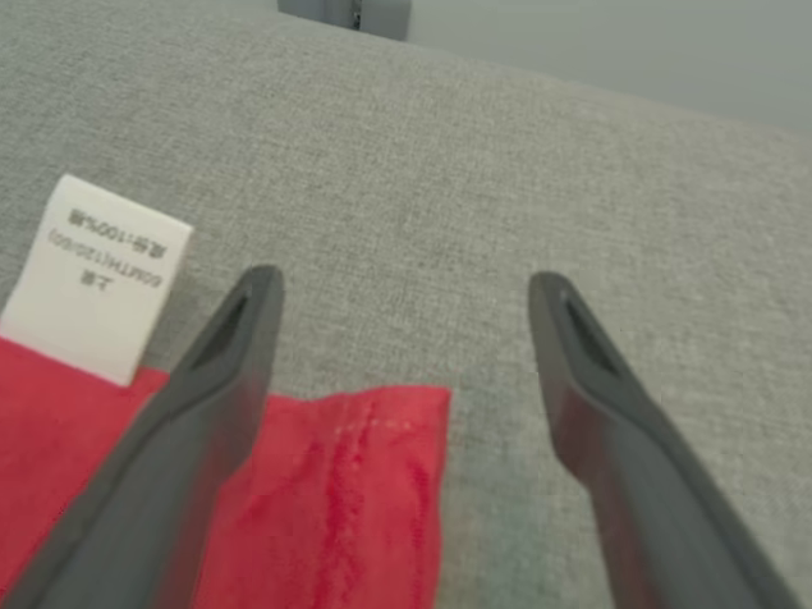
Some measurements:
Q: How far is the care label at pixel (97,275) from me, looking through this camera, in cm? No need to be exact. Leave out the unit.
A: 11
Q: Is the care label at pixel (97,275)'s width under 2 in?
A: yes
